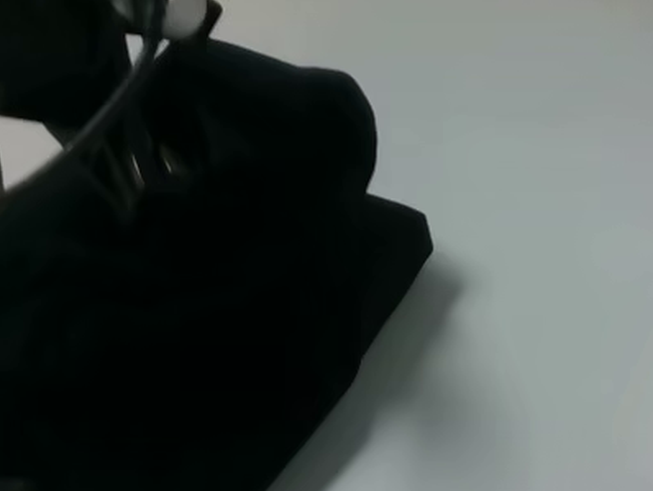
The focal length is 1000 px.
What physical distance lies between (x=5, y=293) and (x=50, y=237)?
0.025 metres

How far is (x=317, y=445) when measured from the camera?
383 millimetres

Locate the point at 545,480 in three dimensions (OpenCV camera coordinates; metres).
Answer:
(0.083, 0.089, 0.372)

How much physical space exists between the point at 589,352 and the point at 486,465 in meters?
0.076

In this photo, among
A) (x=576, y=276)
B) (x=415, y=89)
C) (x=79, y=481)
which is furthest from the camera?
(x=415, y=89)

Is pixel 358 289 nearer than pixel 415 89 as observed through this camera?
Yes

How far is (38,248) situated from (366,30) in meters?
0.290

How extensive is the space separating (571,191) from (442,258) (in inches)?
3.35

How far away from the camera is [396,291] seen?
43.2 cm

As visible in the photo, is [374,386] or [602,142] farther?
[602,142]

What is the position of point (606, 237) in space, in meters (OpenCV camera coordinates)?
(0.134, -0.004, 0.472)

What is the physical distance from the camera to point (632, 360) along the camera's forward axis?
0.416m

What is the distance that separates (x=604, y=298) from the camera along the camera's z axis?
1.450 feet

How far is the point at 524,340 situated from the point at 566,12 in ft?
0.887

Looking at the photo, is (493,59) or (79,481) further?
(493,59)

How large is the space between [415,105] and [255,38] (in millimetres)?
109

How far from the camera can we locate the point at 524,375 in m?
0.409

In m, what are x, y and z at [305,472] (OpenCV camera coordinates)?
(-0.008, 0.085, 0.375)

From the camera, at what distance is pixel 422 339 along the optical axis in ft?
1.387

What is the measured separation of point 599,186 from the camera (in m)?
0.499

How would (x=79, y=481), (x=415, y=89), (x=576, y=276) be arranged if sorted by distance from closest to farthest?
(x=79, y=481) → (x=576, y=276) → (x=415, y=89)

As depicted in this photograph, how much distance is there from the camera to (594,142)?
1.722 feet

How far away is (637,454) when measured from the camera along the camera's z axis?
0.381 meters
